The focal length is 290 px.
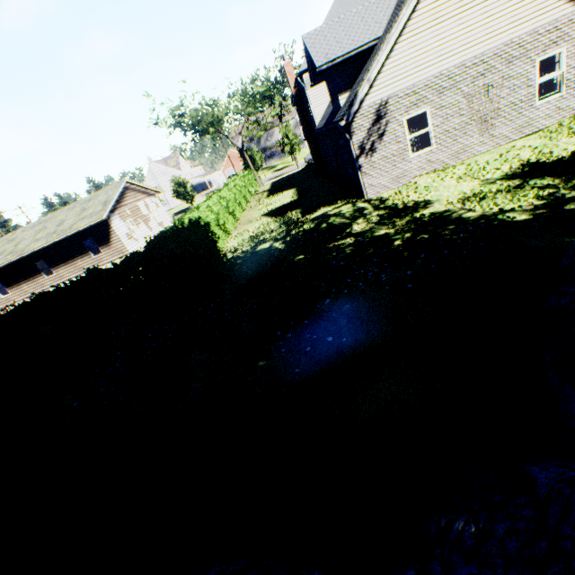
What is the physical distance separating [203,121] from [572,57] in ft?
115

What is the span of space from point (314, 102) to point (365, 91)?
1047cm

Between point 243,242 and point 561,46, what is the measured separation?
14726 millimetres

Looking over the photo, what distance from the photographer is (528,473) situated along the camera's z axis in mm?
2396

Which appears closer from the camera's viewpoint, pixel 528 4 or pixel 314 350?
pixel 314 350

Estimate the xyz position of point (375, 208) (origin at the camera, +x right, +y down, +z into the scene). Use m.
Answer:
(3.43, -3.05, 11.16)

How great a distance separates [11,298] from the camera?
26.0 meters

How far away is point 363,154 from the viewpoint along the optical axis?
12.1 meters

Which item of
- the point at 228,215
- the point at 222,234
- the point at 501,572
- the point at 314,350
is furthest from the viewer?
the point at 228,215

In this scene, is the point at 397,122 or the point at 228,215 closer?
the point at 397,122

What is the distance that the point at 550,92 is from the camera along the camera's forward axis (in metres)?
11.5

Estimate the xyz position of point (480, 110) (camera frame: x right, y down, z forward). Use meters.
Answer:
(7.68, -7.03, 11.45)

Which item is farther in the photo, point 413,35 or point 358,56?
point 358,56

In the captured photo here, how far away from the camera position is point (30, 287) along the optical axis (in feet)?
83.6

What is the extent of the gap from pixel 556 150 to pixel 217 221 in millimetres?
16229

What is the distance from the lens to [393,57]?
420 inches

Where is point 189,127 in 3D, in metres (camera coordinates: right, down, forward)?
(-12.39, -20.20, 36.22)

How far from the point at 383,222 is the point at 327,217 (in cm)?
266

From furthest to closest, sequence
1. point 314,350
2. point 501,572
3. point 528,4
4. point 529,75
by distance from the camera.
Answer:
point 529,75 → point 528,4 → point 314,350 → point 501,572

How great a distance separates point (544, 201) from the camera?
713 centimetres

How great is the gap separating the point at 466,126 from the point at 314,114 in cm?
1136

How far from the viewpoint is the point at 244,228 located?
1875 centimetres

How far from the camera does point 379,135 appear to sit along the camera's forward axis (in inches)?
464
